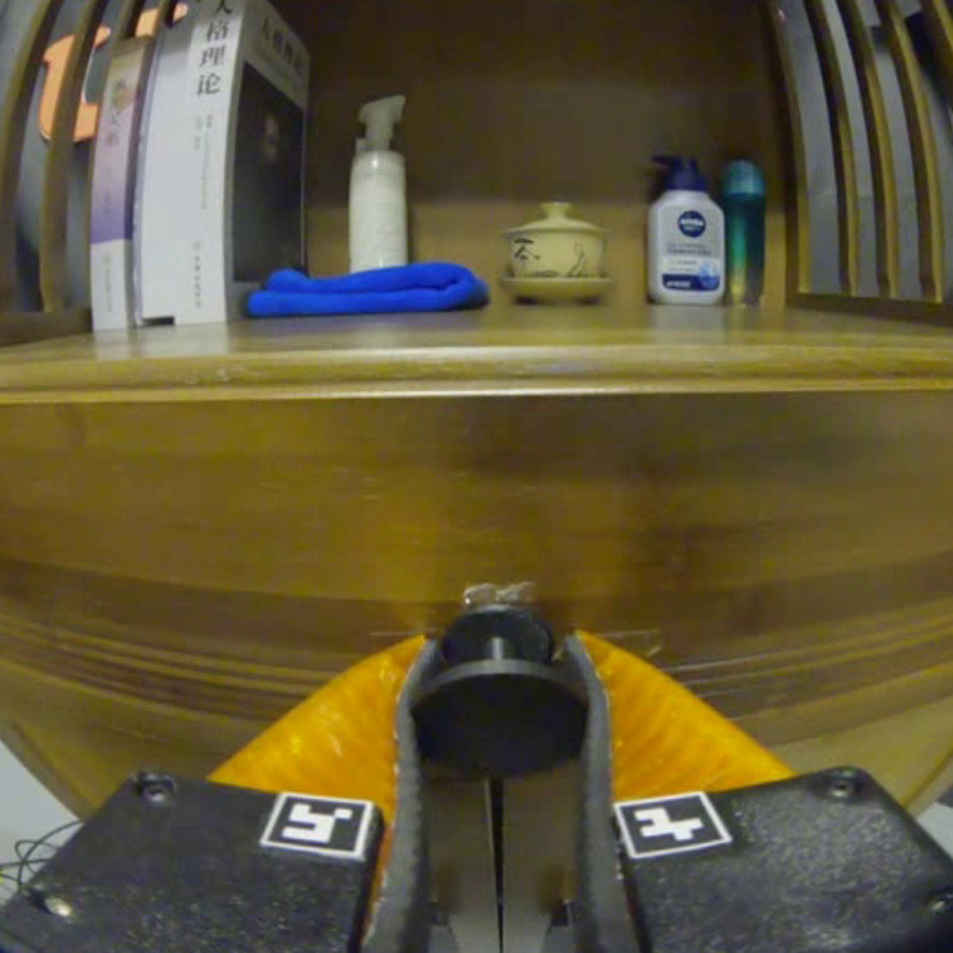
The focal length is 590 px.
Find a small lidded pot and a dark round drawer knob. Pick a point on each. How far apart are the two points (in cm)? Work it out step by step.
Small lidded pot: at (555, 252), depth ≈ 39.0 cm
Dark round drawer knob: at (496, 695), depth ≈ 9.7 cm
Gap in the image plane ≈ 18.6 cm
Depth gap = 39.0 − 9.7 = 29.3 cm
Distance = √(gap in the image plane² + depth gap²) = √(18.6² + 29.3²) = 34.7 cm
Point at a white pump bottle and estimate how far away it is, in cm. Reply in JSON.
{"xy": [685, 232], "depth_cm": 42.6}
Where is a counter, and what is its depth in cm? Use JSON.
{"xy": [494, 355], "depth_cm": 13.3}
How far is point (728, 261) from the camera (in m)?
0.455
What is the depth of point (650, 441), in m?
0.129
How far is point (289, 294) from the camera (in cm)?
32.2
